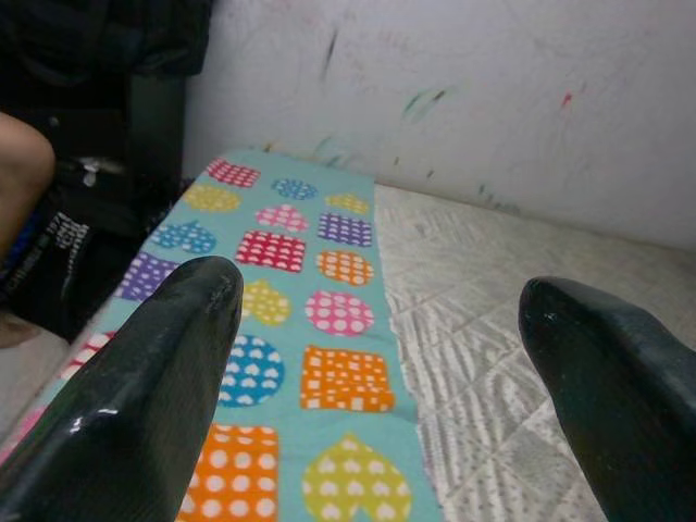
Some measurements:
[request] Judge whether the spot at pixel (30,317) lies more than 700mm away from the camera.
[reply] yes
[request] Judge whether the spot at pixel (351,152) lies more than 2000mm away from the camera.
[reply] no
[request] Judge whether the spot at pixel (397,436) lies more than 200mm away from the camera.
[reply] yes
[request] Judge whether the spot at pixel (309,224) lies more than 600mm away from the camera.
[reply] yes
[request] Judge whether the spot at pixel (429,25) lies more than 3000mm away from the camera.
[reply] no
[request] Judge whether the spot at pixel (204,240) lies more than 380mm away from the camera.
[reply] yes
